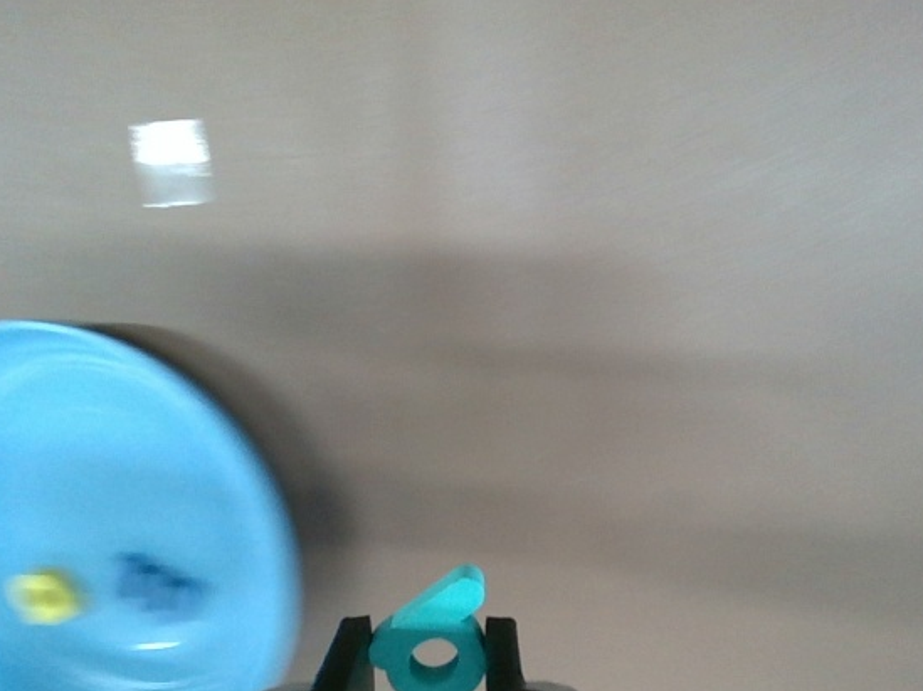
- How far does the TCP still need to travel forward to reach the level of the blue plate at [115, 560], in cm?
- The blue plate: 12.3 centimetres.
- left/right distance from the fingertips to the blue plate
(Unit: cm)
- 14.8 centimetres left, approximately.
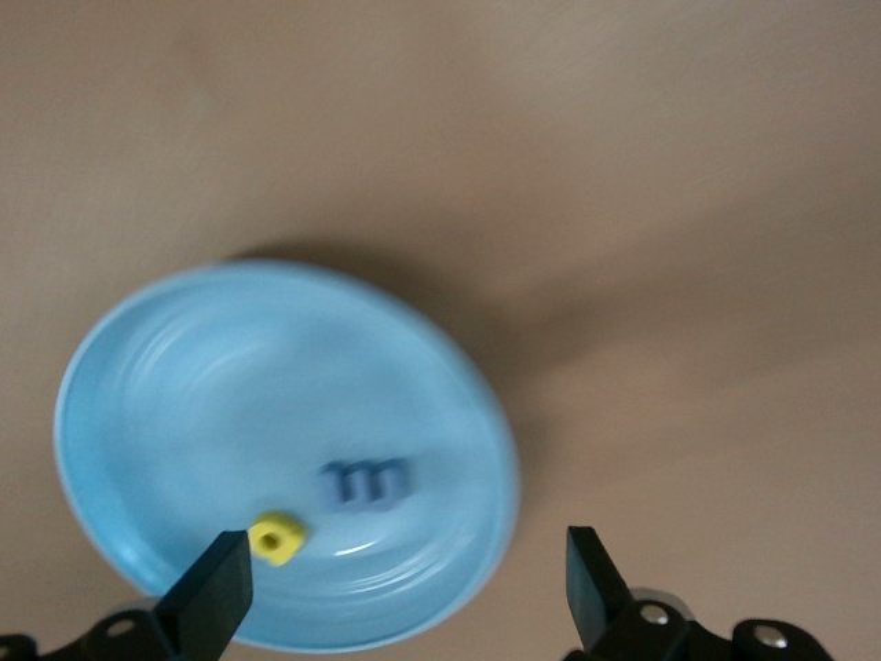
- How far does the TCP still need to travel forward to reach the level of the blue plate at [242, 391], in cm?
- The blue plate: 6.8 centimetres.
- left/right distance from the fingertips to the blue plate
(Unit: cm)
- 7.7 centimetres left, approximately.
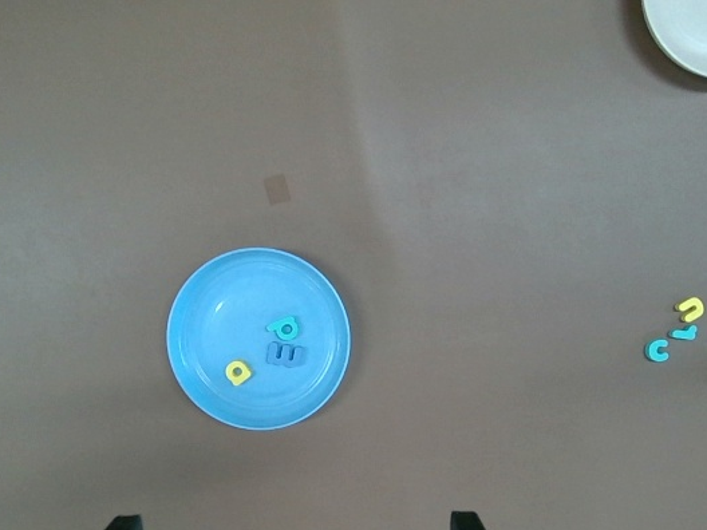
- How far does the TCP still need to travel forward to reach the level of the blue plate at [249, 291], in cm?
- The blue plate: 41.3 centimetres.
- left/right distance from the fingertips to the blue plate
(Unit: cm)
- 8.1 centimetres left, approximately.
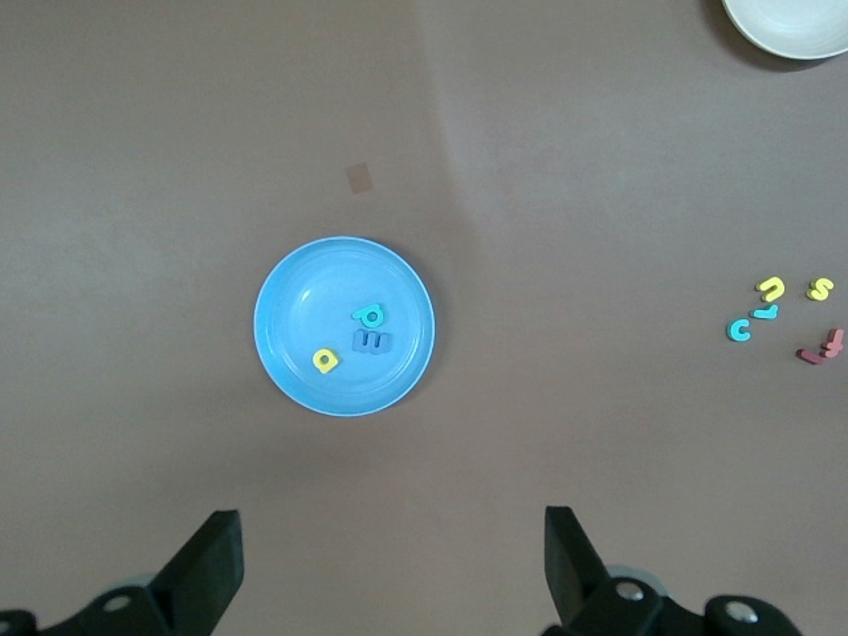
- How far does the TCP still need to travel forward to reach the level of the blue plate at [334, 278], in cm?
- The blue plate: 41.4 centimetres.
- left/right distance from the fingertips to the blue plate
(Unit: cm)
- 9.4 centimetres left, approximately.
